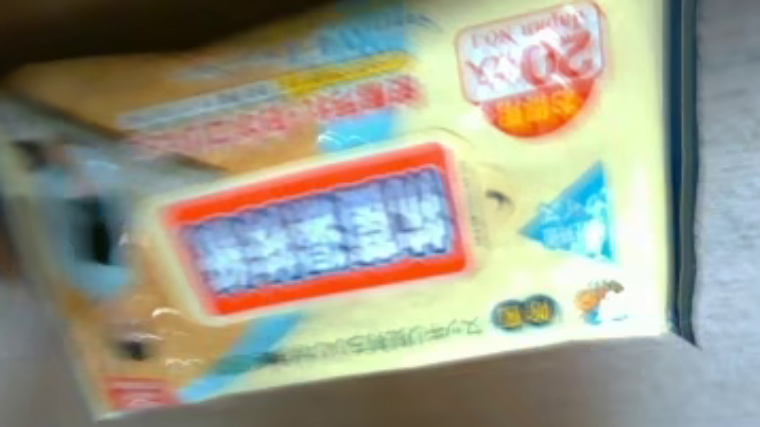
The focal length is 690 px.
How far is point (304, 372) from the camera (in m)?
0.232
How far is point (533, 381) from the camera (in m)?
0.280
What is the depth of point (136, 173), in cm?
20.0
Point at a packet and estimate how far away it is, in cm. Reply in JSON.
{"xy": [364, 192], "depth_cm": 19.6}
